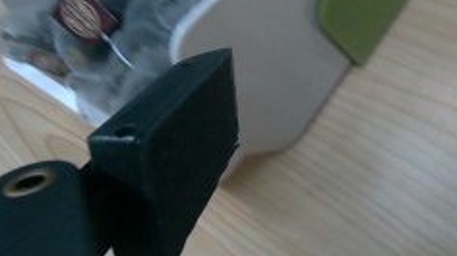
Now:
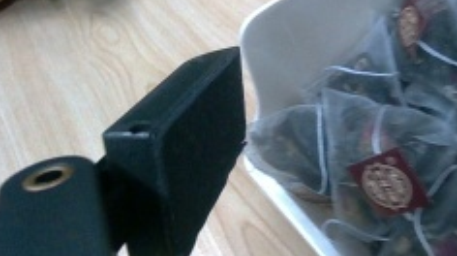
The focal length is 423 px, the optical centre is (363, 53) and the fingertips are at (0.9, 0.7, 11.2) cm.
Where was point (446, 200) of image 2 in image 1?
[131, 19]
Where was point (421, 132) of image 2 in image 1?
out of view
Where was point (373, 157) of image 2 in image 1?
out of view
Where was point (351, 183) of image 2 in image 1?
[61, 29]
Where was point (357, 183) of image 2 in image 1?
[62, 25]
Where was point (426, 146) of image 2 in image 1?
out of view
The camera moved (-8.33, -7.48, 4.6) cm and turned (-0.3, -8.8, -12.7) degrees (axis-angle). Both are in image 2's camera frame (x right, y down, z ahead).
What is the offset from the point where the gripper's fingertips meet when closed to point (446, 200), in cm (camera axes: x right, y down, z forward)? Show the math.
In image 1: (131, 19)
Lens distortion: small
Corrected for the turn = (131, 19) rotated by (0.3, 8.8, 12.7) degrees = (221, -21)
Disparity in x = 221 − 446 = -225 px
Pixels from centre = 221 − 363 = -142 px
Depth = (focal length × move right − pixels from centre × move ahead) ÷ disparity = (423 × (-8.33) − (-142) × 4.6) ÷ (-225) = (-3523.59 − (-653.2)) ÷ (-225) = -2870.39 ÷ (-225) = 12.8 cm
Right of the camera = (x − centre x) × depth ÷ focal length = (446 − 363) × 12.8 ÷ 423 = 2.5 cm
Down from the camera = (y − centre y) × depth ÷ focal length = (200 − 53) × 12.8 ÷ 423 = 4.4 cm
Offset = (right, down, depth) − fingertips = (2.5, 4.4, 12.8) − (0.9, 0.7, 11.2) = (1.6, 3.7, 1.6) cm
Between the fingers? no
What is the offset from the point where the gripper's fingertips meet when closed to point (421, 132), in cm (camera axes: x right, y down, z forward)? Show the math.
In image 1: out of view, so can't triangulate
Depth ≈ 14.3 cm
Right of the camera = (x − centre x) × depth ÷ focal length = (421 − 363) × 14.3 ÷ 423 = 2.0 cm
Down from the camera = (y − centre y) × depth ÷ focal length = (132 − 53) × 14.3 ÷ 423 = 2.7 cm
Offset = (right, down, depth) − fingertips = (2.0, 2.7, 14.3) − (0.9, 0.7, 11.2) = (1.1, 2.0, 3.1) cm
Between the fingers? no
